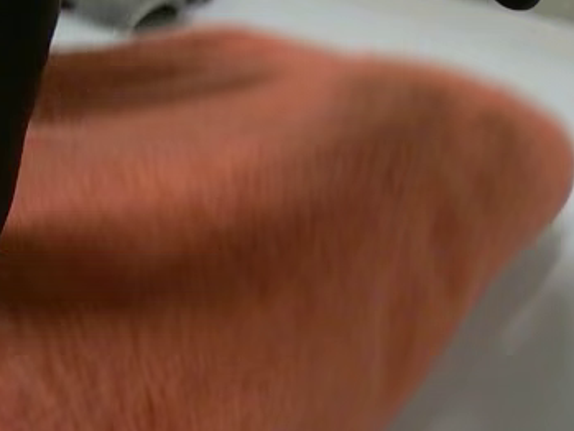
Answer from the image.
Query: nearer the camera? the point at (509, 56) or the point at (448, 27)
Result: The closer one is the point at (509, 56).
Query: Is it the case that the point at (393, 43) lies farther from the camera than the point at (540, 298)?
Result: Yep
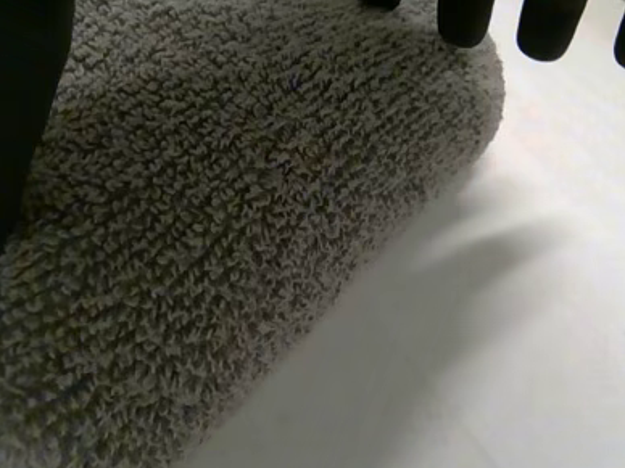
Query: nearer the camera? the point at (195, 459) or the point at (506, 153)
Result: The closer one is the point at (195, 459).
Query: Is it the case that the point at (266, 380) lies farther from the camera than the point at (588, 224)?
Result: Nope
